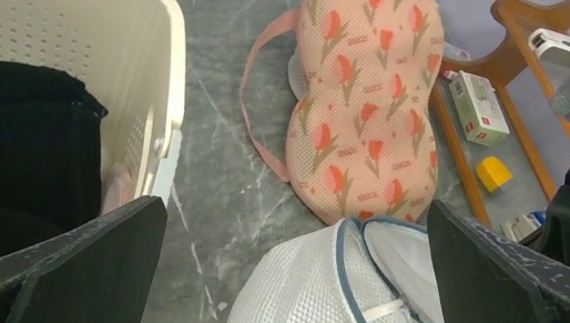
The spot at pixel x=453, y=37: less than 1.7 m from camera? yes
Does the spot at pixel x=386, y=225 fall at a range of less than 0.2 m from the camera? no
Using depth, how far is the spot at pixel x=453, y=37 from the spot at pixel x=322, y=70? 0.557 m
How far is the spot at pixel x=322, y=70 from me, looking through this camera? 0.507 m
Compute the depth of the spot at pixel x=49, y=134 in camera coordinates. 0.296 m
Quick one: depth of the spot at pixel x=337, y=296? 0.325 m
